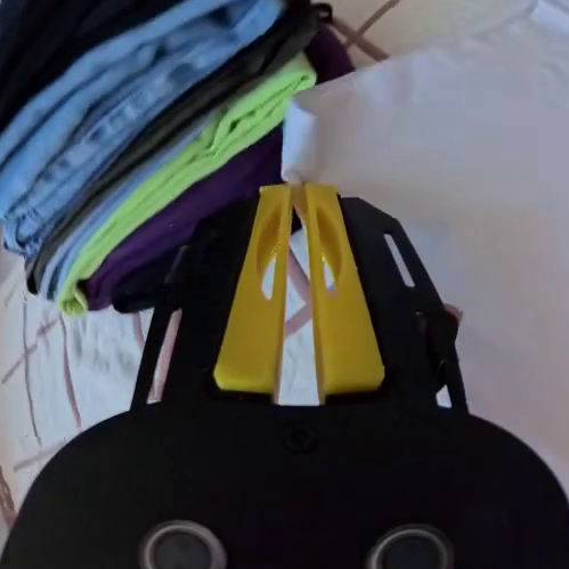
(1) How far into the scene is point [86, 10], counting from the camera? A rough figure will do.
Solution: Close to 9cm.
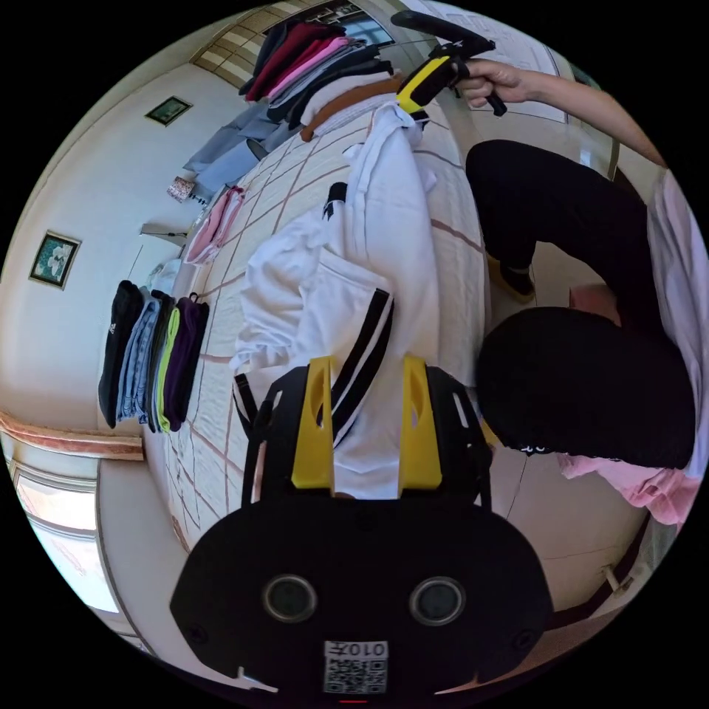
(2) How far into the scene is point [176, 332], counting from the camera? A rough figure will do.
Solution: Close to 47cm.
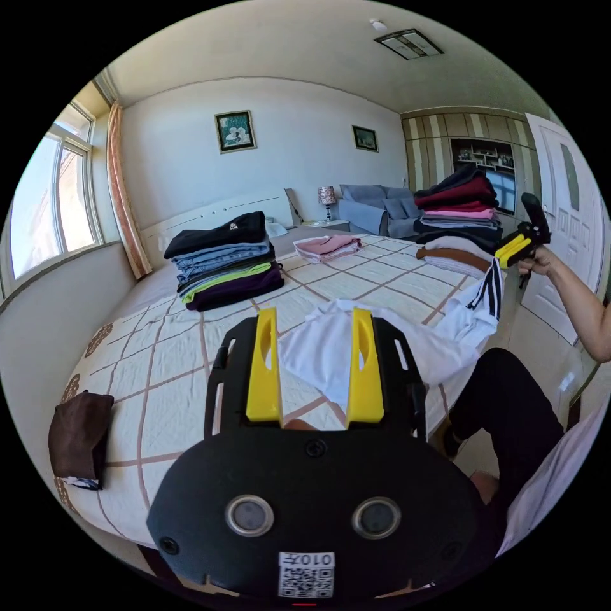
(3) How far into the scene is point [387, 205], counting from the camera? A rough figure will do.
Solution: Close to 265cm.
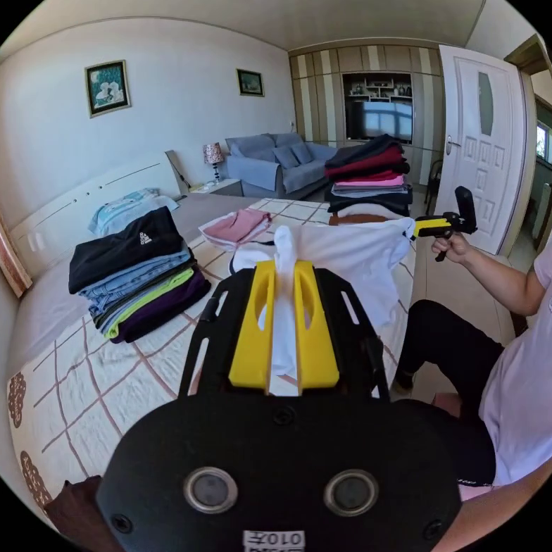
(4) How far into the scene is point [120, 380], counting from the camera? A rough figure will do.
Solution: Close to 44cm.
